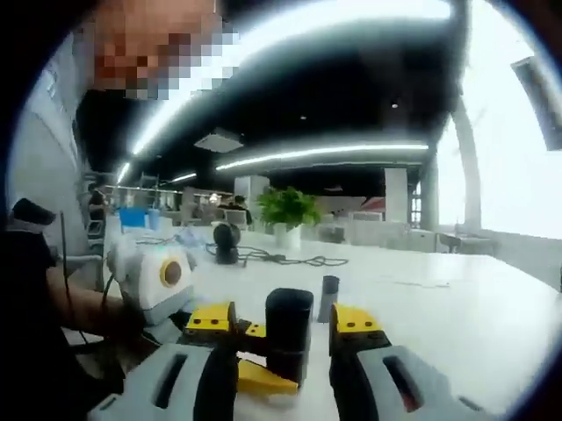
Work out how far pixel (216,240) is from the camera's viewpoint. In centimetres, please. 57.6 centimetres
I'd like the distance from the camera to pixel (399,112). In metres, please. 2.310 metres
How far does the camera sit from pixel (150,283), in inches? 4.5 inches
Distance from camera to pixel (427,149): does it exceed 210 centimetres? yes
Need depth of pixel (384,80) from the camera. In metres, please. 1.709 metres
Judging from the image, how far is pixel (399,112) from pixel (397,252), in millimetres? 2650 millimetres
